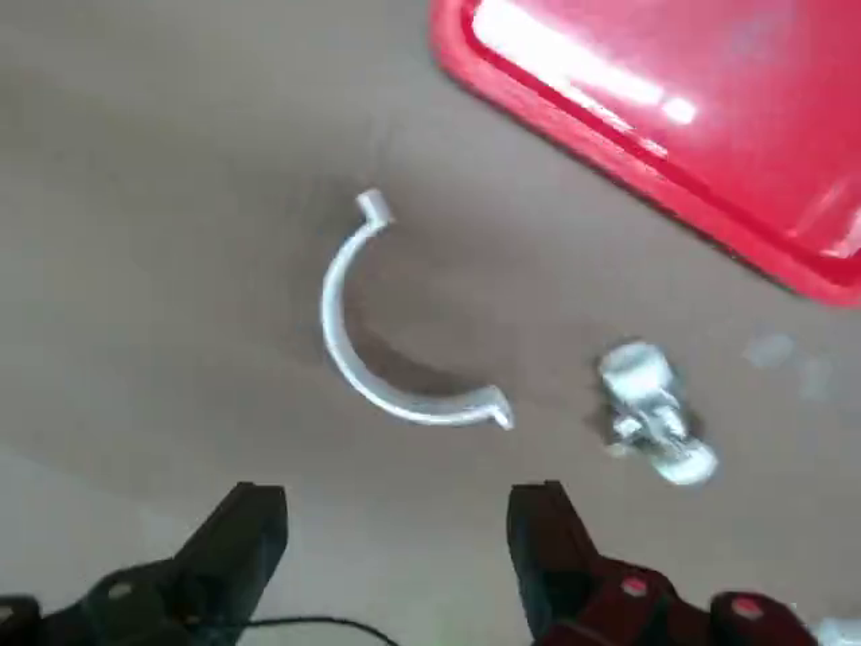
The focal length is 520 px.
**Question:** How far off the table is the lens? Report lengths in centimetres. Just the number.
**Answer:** 36.2

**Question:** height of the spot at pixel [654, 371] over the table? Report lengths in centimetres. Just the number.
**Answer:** 3.8

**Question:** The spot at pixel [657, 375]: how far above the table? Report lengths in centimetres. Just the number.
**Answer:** 4.0

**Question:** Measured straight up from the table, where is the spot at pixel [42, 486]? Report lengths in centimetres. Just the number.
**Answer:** 0.0

